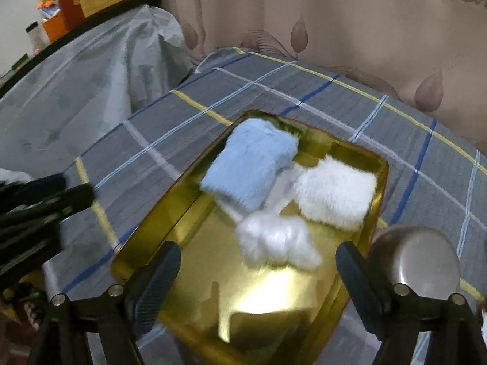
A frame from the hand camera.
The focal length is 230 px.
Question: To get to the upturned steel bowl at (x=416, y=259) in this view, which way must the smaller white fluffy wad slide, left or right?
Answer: Right.

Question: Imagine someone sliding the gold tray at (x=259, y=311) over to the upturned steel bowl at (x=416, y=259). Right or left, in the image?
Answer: Right.

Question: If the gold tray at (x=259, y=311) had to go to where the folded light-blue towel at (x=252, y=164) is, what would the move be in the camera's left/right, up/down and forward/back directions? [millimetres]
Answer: Left by 7 mm, up by 130 mm, forward by 40 mm.

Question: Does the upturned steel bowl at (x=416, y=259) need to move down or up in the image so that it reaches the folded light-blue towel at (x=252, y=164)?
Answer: Up.

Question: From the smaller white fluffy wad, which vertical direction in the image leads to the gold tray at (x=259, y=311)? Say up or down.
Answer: Down.

